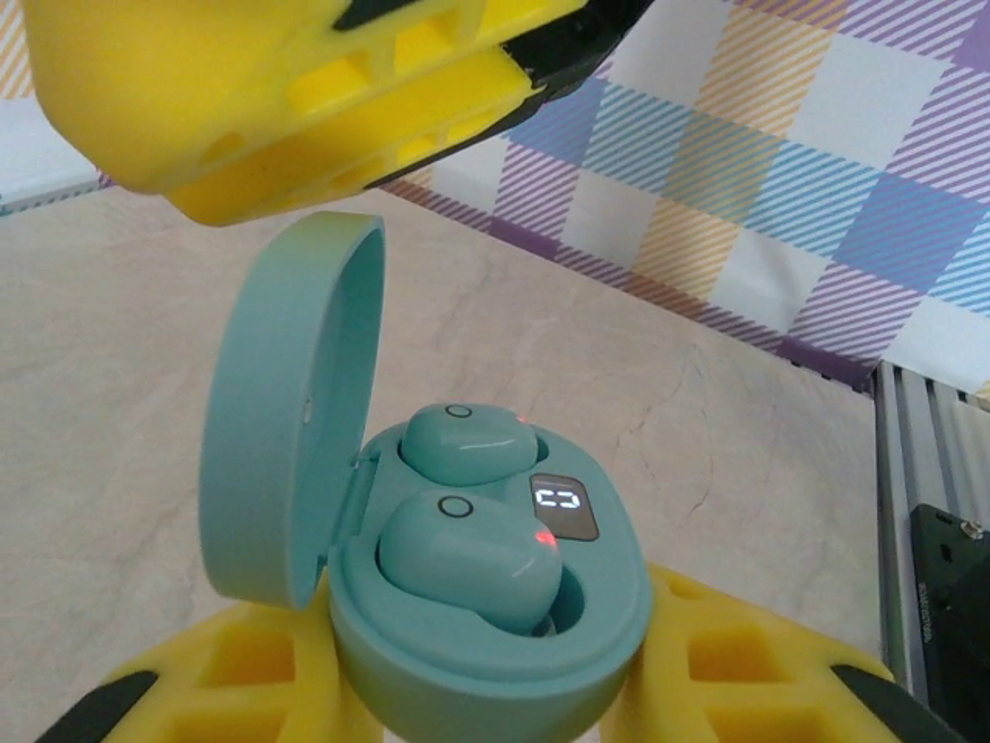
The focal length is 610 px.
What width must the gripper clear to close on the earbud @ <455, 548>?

It measures about 1.3 centimetres.

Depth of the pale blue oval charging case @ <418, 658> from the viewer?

Somewhere near 5.9 centimetres.

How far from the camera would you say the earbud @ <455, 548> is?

Around 6.4 centimetres.

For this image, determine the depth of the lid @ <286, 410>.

It's 5.1 centimetres away.

